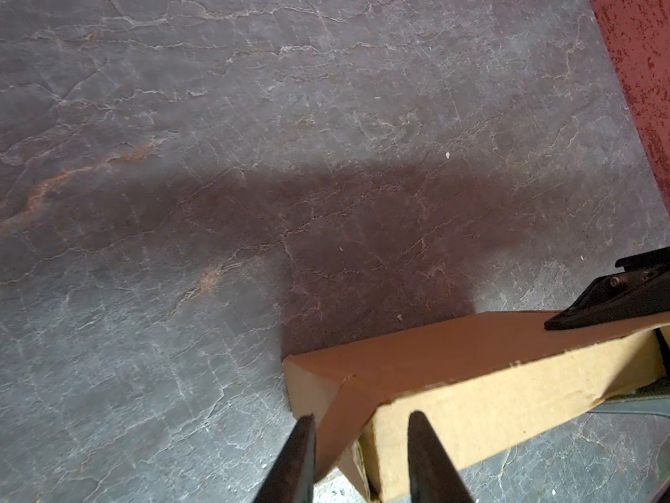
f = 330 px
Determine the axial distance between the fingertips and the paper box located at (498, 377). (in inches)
1.5 inches forward.
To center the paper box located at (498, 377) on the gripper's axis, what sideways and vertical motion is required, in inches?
Move the gripper 2.3 inches right and 0.8 inches down.
